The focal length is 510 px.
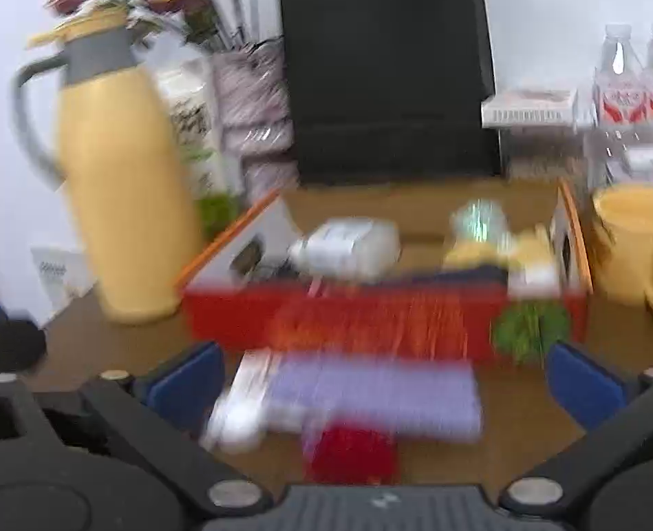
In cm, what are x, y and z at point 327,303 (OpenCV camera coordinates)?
(0.0, 2.7, 37.3)

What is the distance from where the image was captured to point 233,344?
0.432 m

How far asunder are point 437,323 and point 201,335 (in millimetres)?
209

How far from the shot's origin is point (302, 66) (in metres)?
0.602

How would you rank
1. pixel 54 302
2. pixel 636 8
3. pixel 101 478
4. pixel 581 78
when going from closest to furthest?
pixel 101 478 → pixel 636 8 → pixel 581 78 → pixel 54 302

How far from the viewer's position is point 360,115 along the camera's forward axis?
601 millimetres

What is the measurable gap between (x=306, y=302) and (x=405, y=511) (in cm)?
32.4

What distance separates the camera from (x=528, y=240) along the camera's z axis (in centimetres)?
40.4

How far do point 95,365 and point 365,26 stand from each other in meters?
0.467

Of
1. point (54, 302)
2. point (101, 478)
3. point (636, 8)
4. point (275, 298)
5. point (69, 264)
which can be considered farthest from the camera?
point (54, 302)

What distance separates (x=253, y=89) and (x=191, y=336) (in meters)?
0.332

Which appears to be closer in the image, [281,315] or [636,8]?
[281,315]

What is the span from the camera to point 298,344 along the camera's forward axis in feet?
1.332

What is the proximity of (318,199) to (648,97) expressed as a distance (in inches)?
16.45

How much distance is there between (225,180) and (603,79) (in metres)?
0.523

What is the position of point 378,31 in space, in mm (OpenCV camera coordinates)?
(55, -266, 542)

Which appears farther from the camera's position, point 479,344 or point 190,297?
point 190,297

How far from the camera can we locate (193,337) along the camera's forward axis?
447 mm

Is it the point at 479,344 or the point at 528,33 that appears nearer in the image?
the point at 479,344

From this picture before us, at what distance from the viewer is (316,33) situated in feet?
1.885

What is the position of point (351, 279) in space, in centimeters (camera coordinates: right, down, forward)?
(2.4, 1.3, 50.4)

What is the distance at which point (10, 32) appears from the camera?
96.3 centimetres

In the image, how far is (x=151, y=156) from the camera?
474 mm
